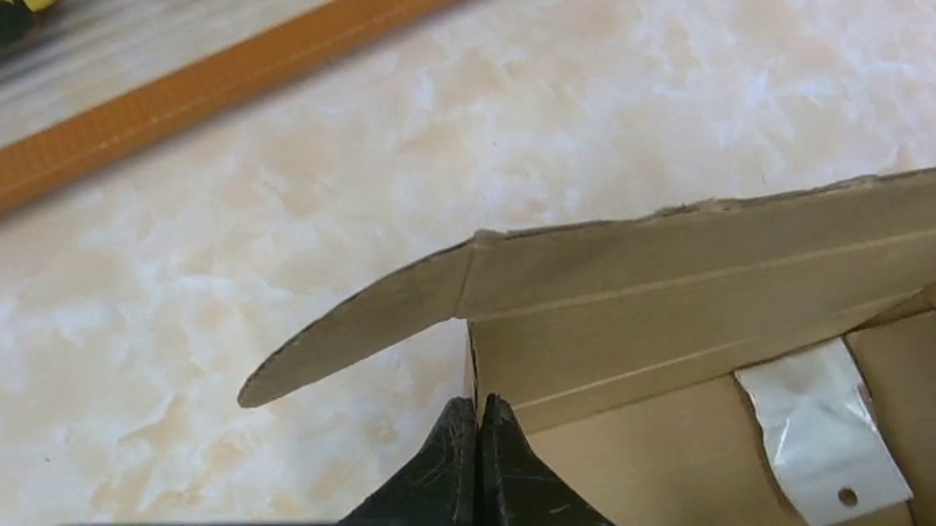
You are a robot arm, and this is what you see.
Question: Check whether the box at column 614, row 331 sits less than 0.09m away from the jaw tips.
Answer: yes

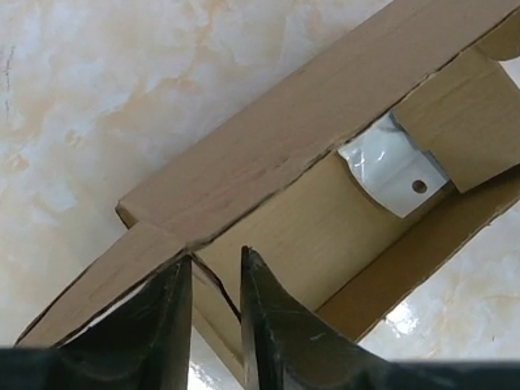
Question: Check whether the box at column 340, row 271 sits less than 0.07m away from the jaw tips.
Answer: no

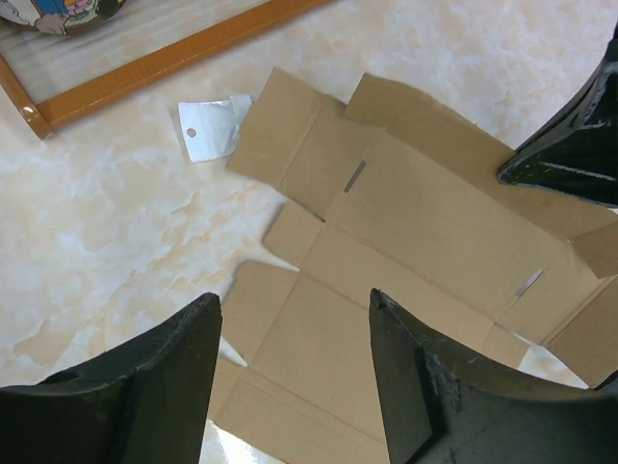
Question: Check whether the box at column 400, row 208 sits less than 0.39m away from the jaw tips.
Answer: yes

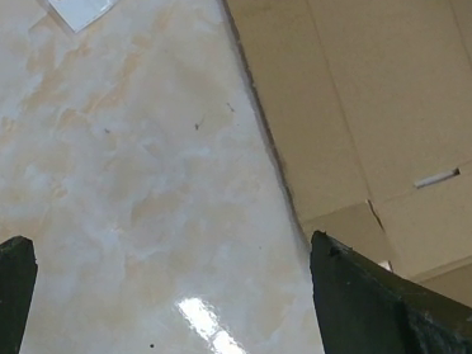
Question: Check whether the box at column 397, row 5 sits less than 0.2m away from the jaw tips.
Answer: no

